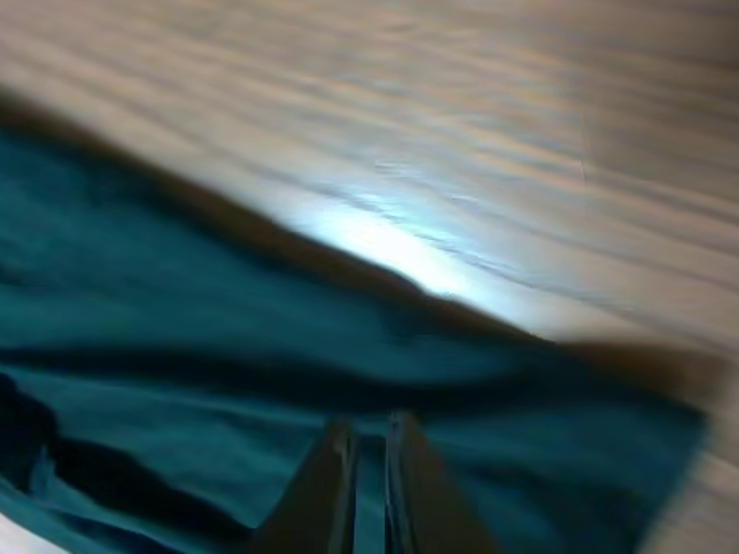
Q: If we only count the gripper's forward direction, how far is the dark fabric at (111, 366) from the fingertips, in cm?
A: That'd be 12.7 centimetres.
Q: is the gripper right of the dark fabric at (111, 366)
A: Yes.
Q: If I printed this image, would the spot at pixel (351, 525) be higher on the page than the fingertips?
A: No.
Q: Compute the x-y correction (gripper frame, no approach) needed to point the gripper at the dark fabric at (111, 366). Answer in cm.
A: The gripper should go 12.1 centimetres to the left and 7.3 centimetres down.
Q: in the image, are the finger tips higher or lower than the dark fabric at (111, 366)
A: In the image, the finger tips appear lower than the dark fabric at (111, 366).
